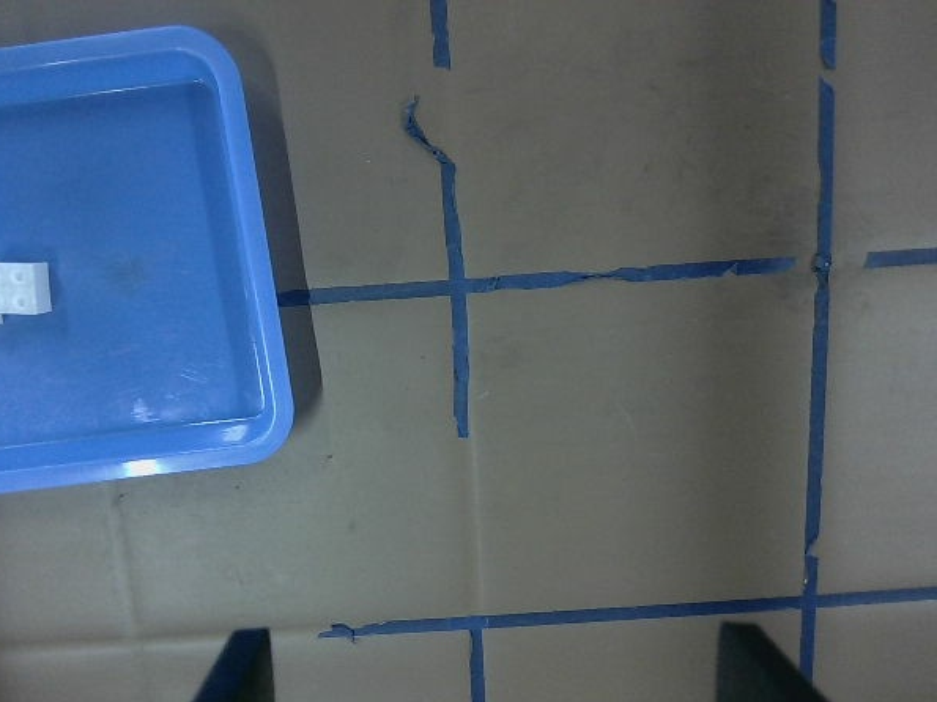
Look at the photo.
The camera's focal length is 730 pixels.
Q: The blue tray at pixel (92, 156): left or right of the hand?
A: left
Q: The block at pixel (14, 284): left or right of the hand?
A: left
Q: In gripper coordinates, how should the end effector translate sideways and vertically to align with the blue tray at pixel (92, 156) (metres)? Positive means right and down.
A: (-0.229, -0.163)
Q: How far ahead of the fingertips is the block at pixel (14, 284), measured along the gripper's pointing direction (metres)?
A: 0.305
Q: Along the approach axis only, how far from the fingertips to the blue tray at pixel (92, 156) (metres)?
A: 0.318
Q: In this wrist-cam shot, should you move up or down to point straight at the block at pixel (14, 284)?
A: up
